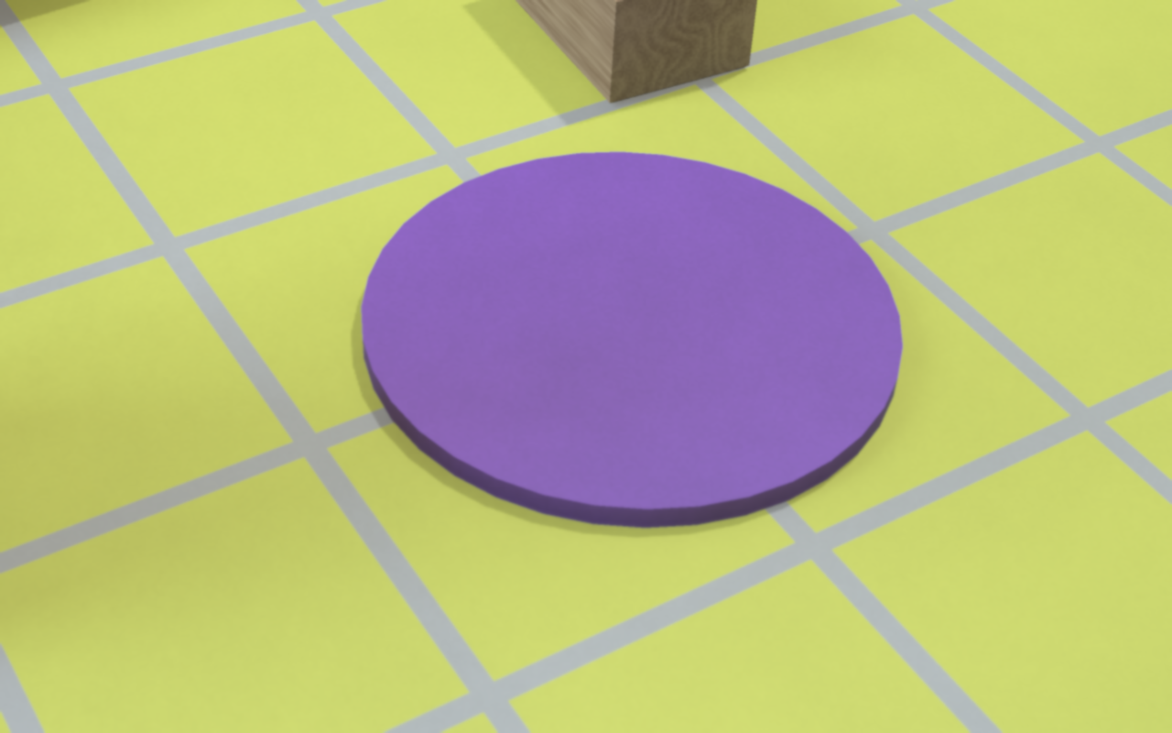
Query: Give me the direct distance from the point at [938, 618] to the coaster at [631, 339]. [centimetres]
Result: 6.6
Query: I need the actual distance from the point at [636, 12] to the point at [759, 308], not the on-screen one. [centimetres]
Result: 6.7
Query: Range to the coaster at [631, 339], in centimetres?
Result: 28.8
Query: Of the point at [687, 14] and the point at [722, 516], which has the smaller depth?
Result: point at [722, 516]
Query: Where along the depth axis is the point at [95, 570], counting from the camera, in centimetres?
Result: 25.4
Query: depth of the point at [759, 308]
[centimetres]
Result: 29.5
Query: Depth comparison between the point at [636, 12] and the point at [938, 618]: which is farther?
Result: point at [636, 12]
